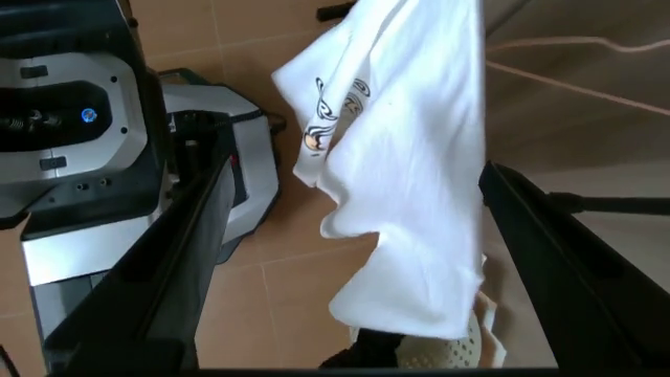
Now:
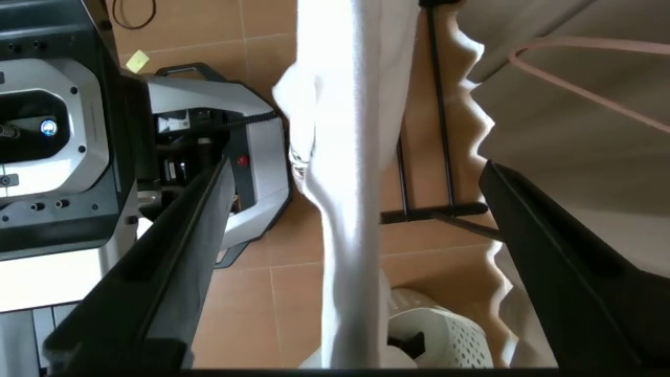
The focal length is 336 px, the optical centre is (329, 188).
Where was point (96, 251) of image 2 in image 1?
[146, 218]
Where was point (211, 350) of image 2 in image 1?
[208, 352]
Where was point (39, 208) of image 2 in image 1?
[84, 188]
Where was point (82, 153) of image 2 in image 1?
[124, 134]
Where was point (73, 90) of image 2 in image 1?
[113, 79]
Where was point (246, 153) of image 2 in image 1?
[235, 151]
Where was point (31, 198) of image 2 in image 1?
[78, 178]
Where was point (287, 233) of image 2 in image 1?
[274, 229]
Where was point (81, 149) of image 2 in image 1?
[123, 130]
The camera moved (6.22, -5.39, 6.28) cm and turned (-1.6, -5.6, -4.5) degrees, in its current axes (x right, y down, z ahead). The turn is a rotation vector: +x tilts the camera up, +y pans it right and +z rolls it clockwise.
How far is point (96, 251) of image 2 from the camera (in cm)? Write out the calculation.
Match in image 1: (146, 218)
Lens distortion: small
Without the rotation = (146, 218) rotated by (1.6, 5.6, 4.5) degrees = (185, 195)
Shift in x = 185 - 96 = 89 px
Pixels from centre = 185 - 329 = -144 px
Depth = (focal length · move right - pixels from centre · move ahead) / shift = (336 · 6.22 - (-144) · 6.28) / 89 = (2089.92 - (-904.32)) / 89 = 2994.24 / 89 = 33.6 cm
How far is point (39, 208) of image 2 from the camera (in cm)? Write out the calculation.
Match in image 1: (84, 188)
Lens distortion: small
Without the rotation = (84, 188) rotated by (1.6, 5.6, 4.5) degrees = (132, 162)
Shift in x = 132 - 39 = 93 px
Pixels from centre = 132 - 329 = -197 px
Depth = (focal length · move right - pixels from centre · move ahead) / shift = (336 · 6.22 - (-197) · 6.28) / 93 = (2089.92 - (-1237.16)) / 93 = 3327.08 / 93 = 35.8 cm
